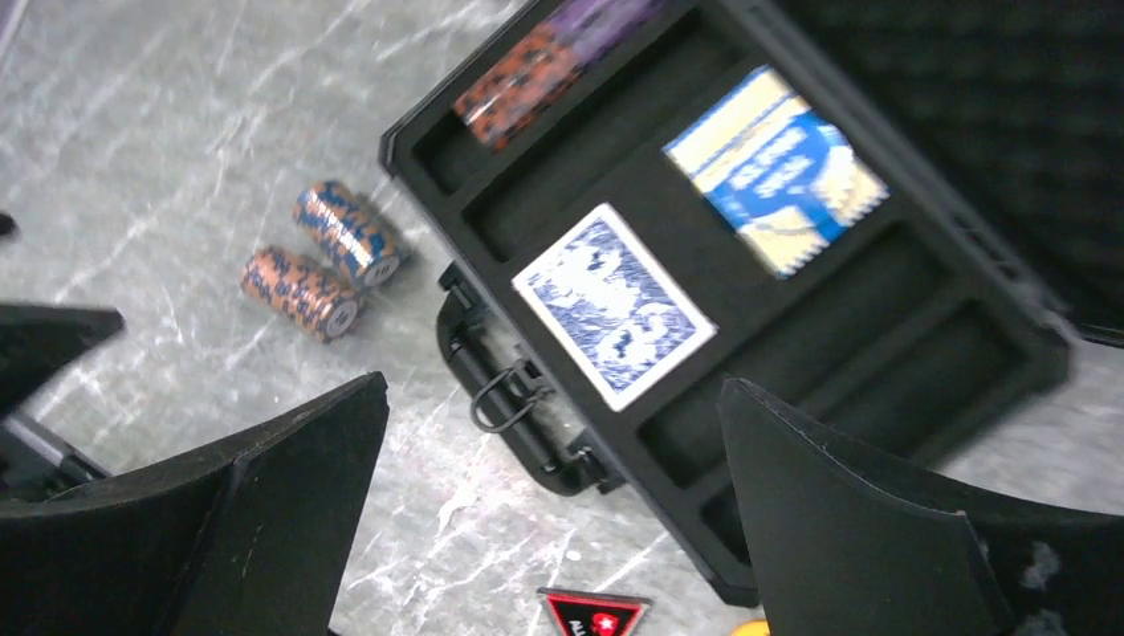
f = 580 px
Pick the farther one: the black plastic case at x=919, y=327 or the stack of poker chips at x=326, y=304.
the stack of poker chips
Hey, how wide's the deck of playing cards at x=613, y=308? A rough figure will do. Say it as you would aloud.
nine centimetres
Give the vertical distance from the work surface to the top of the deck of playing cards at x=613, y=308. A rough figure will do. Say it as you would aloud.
six centimetres
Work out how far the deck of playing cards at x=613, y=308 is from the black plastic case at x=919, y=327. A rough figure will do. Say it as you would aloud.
fifteen centimetres
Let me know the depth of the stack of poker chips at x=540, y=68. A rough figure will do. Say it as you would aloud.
thirty-one centimetres
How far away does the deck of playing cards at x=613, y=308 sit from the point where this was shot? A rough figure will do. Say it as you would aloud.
thirty centimetres
